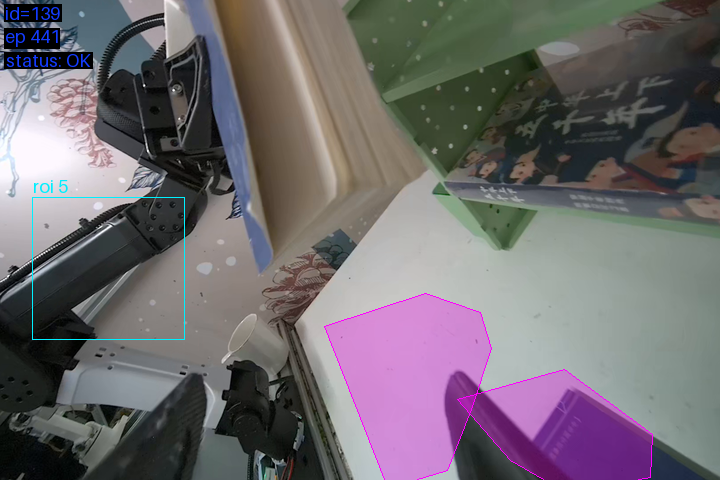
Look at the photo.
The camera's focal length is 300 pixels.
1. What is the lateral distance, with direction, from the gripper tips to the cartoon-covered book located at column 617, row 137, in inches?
9 inches to the right
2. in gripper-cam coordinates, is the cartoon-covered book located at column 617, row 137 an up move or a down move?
up
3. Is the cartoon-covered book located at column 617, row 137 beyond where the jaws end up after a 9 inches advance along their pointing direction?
nope
